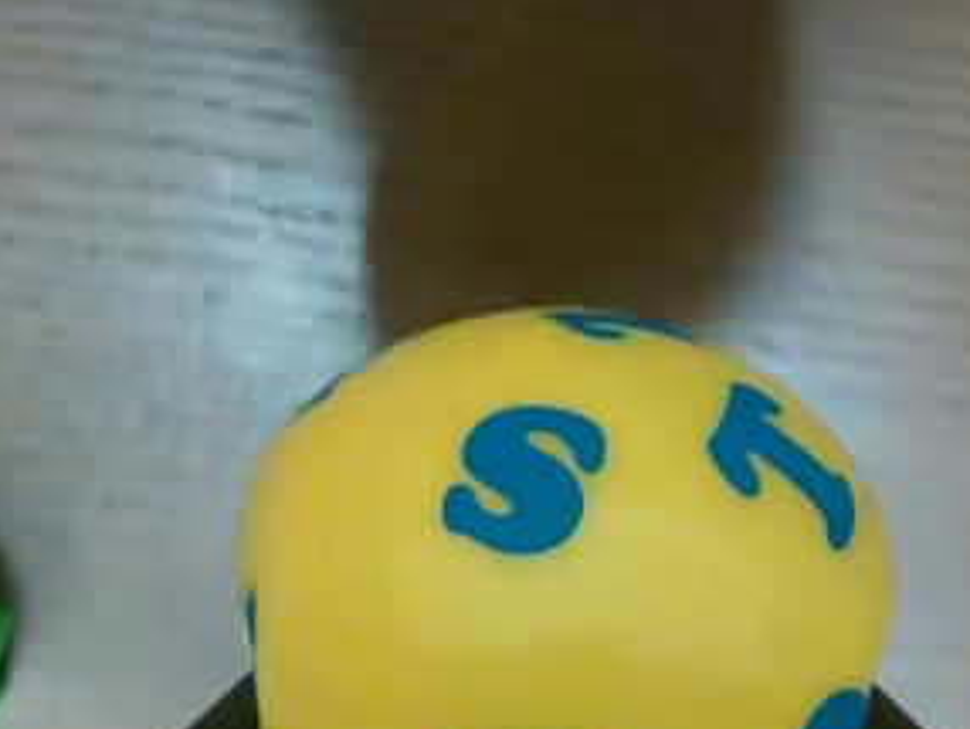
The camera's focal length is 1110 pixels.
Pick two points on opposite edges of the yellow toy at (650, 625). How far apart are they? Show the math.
True size ~ 4.3 cm
Edges: (252, 625), (893, 625)
Size in pixels = 893 - 252 = 641 px
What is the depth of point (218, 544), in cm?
15.3
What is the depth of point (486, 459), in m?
0.069
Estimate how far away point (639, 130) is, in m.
0.123
